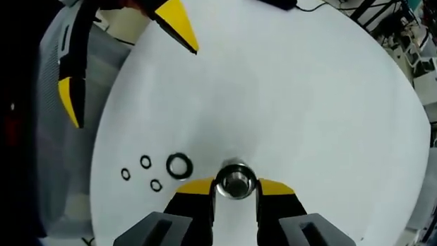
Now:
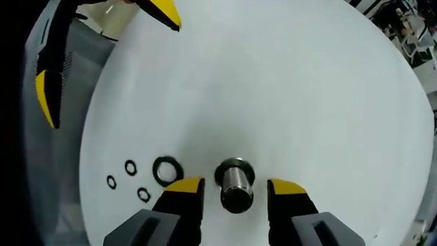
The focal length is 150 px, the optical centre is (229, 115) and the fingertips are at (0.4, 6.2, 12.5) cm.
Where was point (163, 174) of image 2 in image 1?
[175, 168]
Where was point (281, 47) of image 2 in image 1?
[281, 64]
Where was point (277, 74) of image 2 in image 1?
[275, 88]
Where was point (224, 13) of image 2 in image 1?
[232, 29]
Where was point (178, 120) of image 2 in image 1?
[189, 123]
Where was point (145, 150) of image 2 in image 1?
[158, 146]
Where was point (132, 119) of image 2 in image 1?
[148, 120]
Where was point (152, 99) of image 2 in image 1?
[166, 104]
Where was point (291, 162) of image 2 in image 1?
[284, 165]
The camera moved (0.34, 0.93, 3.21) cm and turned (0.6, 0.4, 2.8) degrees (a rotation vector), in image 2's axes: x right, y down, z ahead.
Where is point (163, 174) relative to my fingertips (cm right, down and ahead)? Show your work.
Match in image 1: (175, 168)
Lens distortion: too large to triangulate
Estimated depth ~ 13.8 cm
Right of the camera ~ -6.9 cm
Down from the camera ~ 6.2 cm
Offset = (right, down, depth) - fingertips = (-6.9, 6.2, 13.8) - (0.4, 6.2, 12.5) = (-7.3, 0.0, 1.3) cm
Would closing now pinch that exact spot? no
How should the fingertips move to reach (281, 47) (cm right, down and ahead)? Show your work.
Match in image 1: (281, 64)
Lens distortion: too large to triangulate
Estimated depth ~ 15.8 cm
Right of the camera ~ 6.2 cm
Down from the camera ~ -8.0 cm
Offset = (right, down, depth) - fingertips = (6.2, -8.0, 15.8) - (0.4, 6.2, 12.5) = (5.8, -14.2, 3.3) cm
Would closing now pinch that exact spot? no
